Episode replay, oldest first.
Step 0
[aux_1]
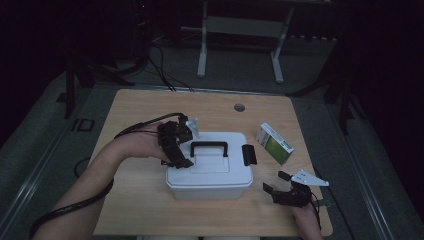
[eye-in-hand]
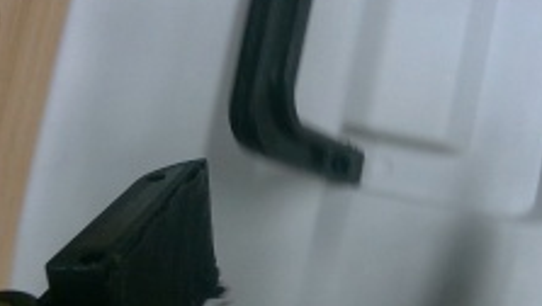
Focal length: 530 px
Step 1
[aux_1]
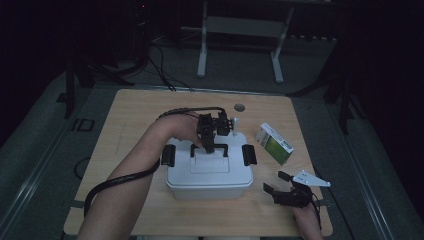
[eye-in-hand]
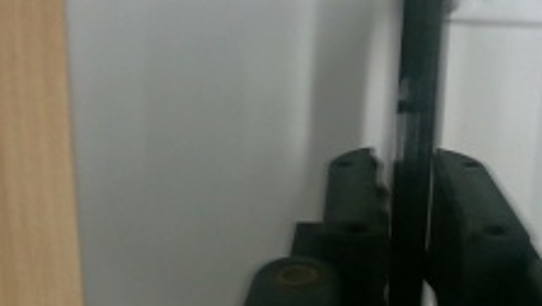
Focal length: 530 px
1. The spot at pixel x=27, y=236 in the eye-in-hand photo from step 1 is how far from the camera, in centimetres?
About 30.8 cm from the camera.
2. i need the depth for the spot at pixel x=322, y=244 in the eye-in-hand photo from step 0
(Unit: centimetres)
13.7 cm or so.
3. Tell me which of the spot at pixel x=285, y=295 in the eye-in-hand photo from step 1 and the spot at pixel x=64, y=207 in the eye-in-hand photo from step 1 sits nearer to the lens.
The spot at pixel x=285, y=295 in the eye-in-hand photo from step 1 is the nearer one.
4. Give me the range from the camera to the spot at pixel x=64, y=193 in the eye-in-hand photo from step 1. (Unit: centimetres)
The spot at pixel x=64, y=193 in the eye-in-hand photo from step 1 sits about 30.0 cm away.
